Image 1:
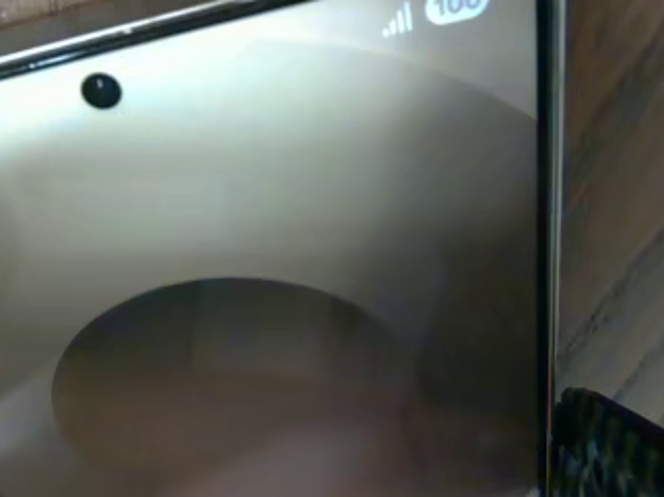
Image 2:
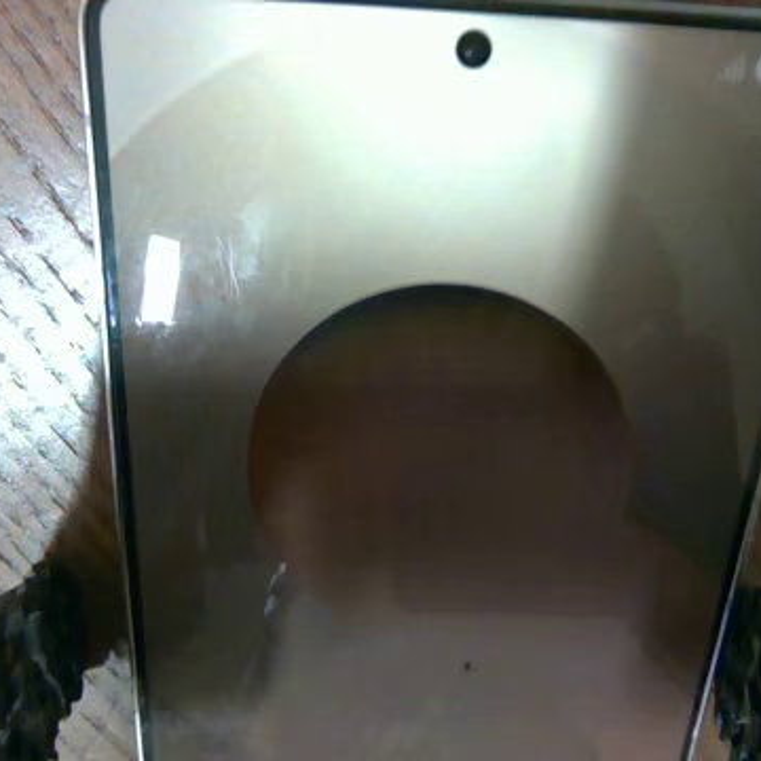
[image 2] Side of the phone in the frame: right.
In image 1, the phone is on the left.
